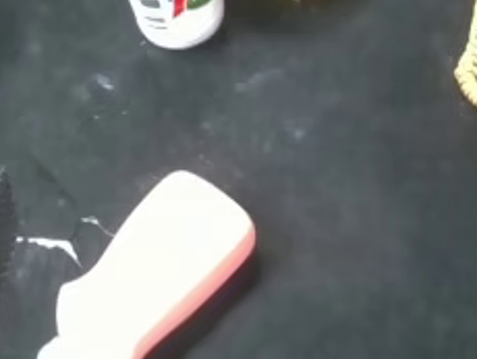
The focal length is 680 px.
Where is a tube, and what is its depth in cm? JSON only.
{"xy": [152, 289], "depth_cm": 29.2}
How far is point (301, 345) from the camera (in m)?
0.29
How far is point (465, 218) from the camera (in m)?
0.30
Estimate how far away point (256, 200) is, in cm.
33.1
